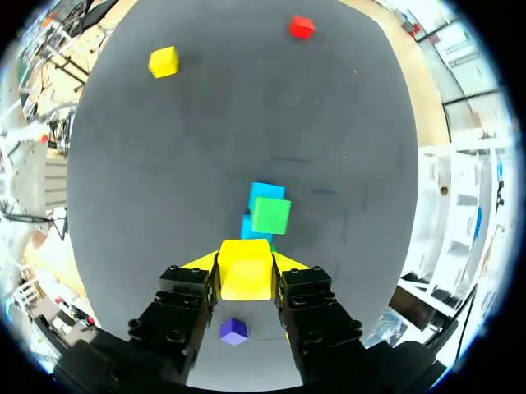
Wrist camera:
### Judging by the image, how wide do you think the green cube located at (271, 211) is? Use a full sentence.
The width across the green cube located at (271, 211) works out to 0.032m.

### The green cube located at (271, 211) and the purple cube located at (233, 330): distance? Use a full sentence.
The actual distance between the green cube located at (271, 211) and the purple cube located at (233, 330) is close to 0.186m.

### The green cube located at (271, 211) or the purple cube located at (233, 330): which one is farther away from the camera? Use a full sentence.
Looking at the green cube located at (271, 211) and the purple cube located at (233, 330), the one further back is the purple cube.

